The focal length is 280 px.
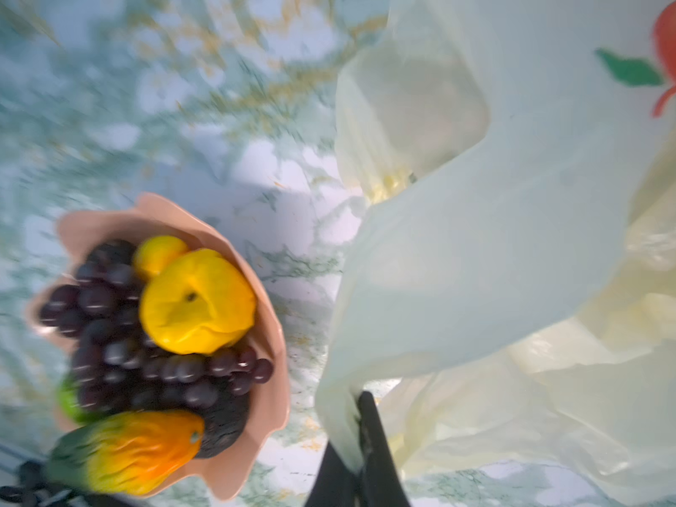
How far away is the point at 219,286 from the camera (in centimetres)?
20.4

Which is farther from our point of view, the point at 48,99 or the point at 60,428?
the point at 60,428

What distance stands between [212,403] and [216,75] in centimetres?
26.3

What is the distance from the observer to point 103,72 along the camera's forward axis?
0.962ft

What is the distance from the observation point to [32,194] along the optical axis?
1.121 feet

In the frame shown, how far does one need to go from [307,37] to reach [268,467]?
39.4 centimetres

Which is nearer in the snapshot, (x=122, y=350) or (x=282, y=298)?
(x=122, y=350)

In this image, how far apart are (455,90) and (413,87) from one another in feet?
0.10

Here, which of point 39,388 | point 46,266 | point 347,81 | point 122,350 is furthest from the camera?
point 39,388

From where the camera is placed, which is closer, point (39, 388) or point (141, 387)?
point (141, 387)

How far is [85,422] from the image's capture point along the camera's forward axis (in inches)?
9.36

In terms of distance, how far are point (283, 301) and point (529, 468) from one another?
256 millimetres

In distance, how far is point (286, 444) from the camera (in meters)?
0.30

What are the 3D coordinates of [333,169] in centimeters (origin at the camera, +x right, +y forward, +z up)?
(-0.2, 24.6, 6.9)

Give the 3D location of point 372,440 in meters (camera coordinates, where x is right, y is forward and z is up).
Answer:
(0.009, 0.071, -0.044)

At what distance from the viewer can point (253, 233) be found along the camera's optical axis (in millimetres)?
276

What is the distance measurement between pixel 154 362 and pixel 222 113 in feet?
0.68

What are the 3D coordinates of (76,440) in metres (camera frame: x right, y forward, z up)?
(-0.187, 0.217, -0.125)

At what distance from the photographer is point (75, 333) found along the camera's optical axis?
8.17 inches

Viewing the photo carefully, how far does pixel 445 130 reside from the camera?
219 millimetres

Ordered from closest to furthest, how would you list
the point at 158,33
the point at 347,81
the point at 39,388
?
the point at 347,81 → the point at 158,33 → the point at 39,388

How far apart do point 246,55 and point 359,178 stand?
146 mm

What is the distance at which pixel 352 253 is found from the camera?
21.5cm
